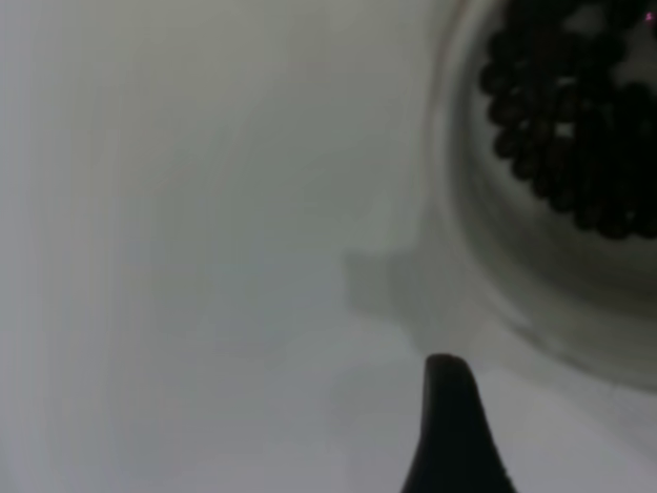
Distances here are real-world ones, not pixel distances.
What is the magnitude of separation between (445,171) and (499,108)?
2.4 centimetres

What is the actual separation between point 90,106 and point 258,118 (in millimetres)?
63

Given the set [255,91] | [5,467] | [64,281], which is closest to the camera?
[255,91]

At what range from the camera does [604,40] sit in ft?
0.564

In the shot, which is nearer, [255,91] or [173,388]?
[255,91]

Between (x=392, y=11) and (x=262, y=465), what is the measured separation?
0.581ft

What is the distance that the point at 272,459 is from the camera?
256mm

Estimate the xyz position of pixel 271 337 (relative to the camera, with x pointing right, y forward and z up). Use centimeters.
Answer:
(-2.1, 23.7, -3.4)

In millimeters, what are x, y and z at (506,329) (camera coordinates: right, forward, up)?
(58, 208, -27)

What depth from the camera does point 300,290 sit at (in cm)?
22.6

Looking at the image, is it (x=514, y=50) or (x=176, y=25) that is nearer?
(x=514, y=50)

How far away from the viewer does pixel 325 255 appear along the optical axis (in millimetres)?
219

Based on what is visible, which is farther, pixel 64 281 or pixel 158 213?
pixel 64 281

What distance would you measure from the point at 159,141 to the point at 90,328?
0.087m

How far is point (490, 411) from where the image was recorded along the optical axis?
21.9 centimetres

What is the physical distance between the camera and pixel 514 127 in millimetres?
186

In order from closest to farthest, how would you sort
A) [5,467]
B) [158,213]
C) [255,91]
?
[255,91]
[158,213]
[5,467]

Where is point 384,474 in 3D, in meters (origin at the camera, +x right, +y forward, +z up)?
(0.021, 0.242, -0.086)

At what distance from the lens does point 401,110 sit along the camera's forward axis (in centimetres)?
19.5

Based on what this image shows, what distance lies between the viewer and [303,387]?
0.240 meters

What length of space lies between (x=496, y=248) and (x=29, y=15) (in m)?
0.174

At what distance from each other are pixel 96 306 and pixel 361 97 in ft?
0.446

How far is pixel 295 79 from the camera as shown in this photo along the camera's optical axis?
201 millimetres
